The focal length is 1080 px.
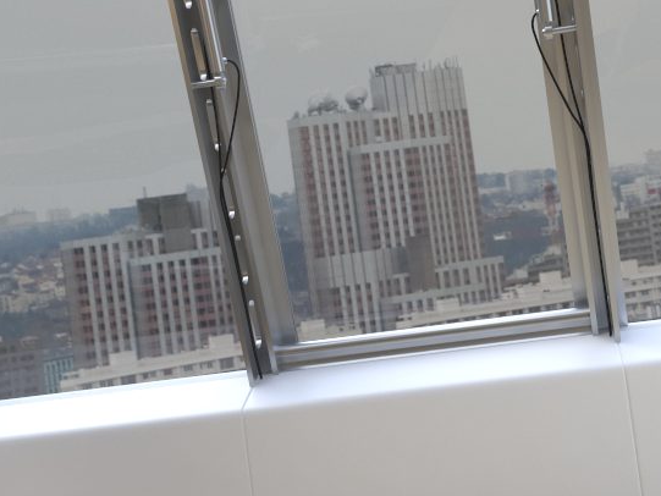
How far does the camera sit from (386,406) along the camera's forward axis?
14.3ft

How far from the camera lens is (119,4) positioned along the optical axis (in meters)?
4.59

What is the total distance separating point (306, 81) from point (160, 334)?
4.44 ft

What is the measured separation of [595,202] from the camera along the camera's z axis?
444cm

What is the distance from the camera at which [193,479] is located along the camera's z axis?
452 centimetres

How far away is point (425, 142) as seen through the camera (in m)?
4.57

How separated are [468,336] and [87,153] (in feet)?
6.02

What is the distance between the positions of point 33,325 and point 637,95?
9.45ft

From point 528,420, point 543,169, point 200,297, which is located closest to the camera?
point 528,420

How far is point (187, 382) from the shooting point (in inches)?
192

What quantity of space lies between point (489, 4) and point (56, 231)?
216cm

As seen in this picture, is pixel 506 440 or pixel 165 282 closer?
pixel 506 440

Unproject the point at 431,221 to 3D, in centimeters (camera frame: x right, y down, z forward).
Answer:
(44, -11, 467)

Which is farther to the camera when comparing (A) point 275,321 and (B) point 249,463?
(A) point 275,321

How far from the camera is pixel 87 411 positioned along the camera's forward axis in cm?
477

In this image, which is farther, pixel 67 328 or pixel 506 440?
pixel 67 328

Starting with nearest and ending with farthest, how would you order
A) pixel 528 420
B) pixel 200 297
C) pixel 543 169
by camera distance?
pixel 528 420
pixel 543 169
pixel 200 297

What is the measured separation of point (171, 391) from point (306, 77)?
4.83ft

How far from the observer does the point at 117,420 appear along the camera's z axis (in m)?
4.61

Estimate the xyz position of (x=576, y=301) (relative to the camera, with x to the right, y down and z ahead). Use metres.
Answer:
(1.06, 0.23, 4.63)

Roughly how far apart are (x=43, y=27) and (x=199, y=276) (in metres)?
1.26

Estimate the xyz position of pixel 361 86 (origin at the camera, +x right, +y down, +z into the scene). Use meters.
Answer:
(0.13, -0.68, 4.54)

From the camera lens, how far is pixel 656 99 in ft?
14.3
